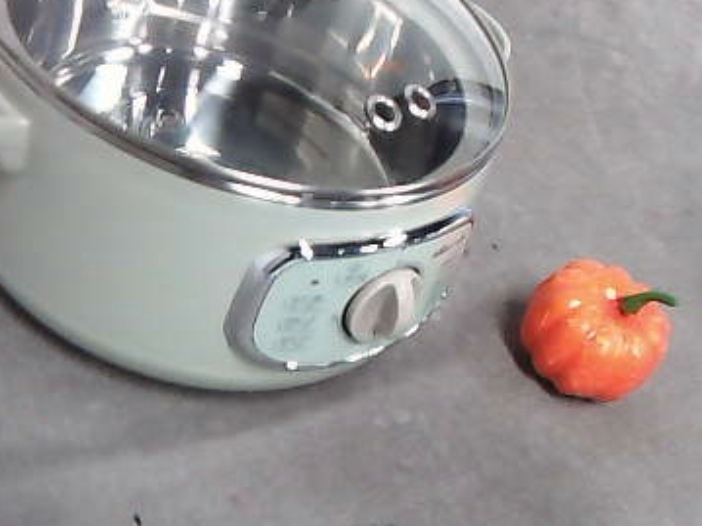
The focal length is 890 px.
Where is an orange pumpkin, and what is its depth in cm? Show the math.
Pixel: (593, 333)
Edge pixels: (530, 299), (657, 363)
Size in pixels = √((657 - 530)² + (363 - 299)²) = 142 px
Physical size ≈ 7.8 cm
Distance from the camera = focal length · physical size / size in pixels = 890 · 7.8 / 142 = 48.9 cm
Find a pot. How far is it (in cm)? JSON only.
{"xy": [112, 122], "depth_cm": 31.2}
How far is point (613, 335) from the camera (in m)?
0.476
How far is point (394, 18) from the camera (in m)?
0.453
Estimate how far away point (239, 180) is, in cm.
31.5
